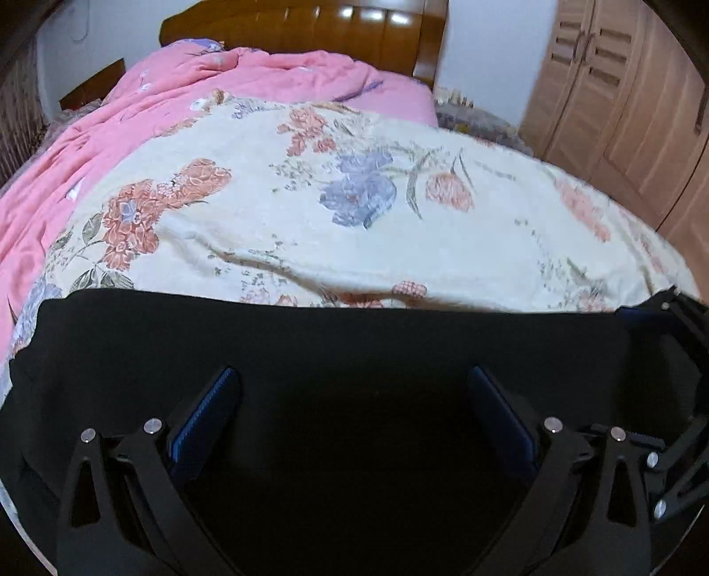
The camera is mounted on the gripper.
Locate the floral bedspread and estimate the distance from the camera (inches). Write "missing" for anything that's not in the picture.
354,230, 7.3 in
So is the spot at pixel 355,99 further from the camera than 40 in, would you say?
Nope.
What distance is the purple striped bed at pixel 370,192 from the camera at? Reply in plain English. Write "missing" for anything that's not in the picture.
missing
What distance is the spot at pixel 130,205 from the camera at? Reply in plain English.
Seen from the camera, the spot at pixel 130,205 lies at a depth of 6.9 in.
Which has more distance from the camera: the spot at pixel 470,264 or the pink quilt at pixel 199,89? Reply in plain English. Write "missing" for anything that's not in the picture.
Of the pink quilt at pixel 199,89 and the spot at pixel 470,264, the more remote from the camera is the pink quilt at pixel 199,89.
